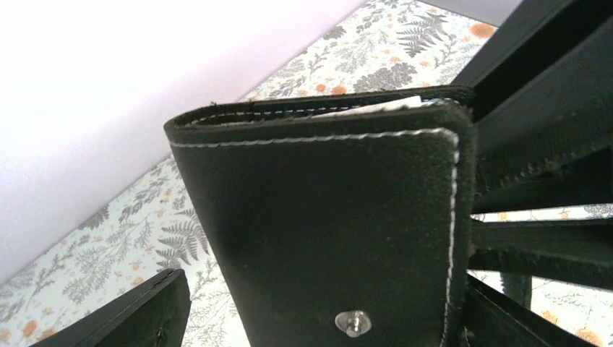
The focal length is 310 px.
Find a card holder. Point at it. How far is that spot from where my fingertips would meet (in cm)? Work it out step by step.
Where the fingertips would meet: pixel (313, 285), depth ≈ 9.5 cm
Card holder: pixel (330, 196), depth ≈ 6.6 cm
Forward = object depth − fingertip depth = 6.6 − 9.5 = -2.9 cm
Right of the fingertips ≈ 0.3 cm
Down from the fingertips ≈ -2.9 cm
Straight-line distance = √(forward² + right² + down²) = √((-2.9)² + 0.3² + (-2.9)²) = 4.1 cm
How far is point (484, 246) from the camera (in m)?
0.08
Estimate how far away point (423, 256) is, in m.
0.07
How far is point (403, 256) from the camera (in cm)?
6.7
